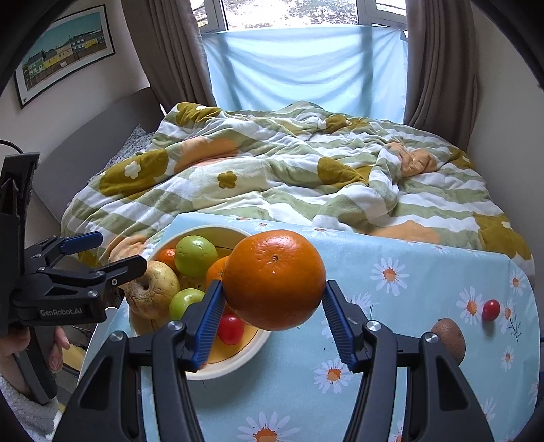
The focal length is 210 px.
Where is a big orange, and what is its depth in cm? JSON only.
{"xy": [274, 276], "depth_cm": 9.4}
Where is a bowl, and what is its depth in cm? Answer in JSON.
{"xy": [225, 358], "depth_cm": 19.2}
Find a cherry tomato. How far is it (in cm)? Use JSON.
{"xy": [231, 326], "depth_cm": 19.5}
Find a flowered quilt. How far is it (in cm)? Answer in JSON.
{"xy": [303, 165], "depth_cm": 64.5}
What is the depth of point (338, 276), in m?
0.25
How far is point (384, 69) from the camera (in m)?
0.85
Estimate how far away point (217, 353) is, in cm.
19.7
